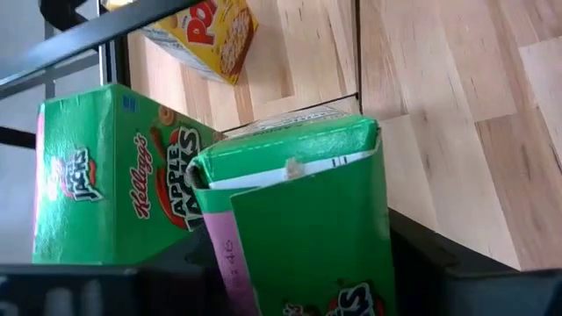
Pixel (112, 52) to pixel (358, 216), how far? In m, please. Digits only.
0.368
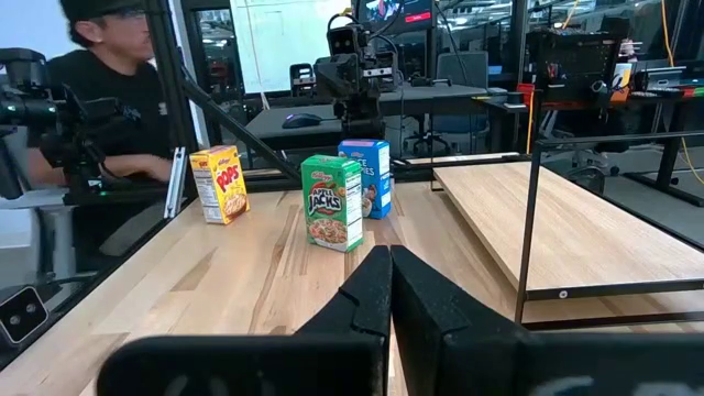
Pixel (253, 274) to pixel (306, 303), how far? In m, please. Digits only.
0.100
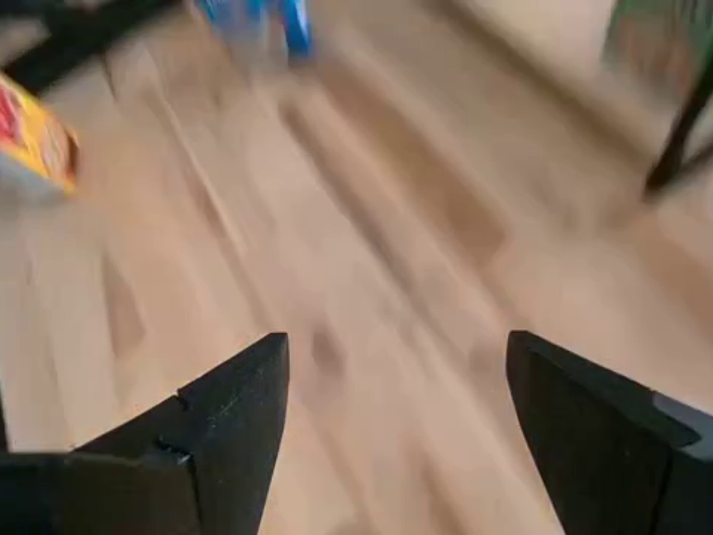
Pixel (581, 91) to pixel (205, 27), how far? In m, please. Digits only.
0.386
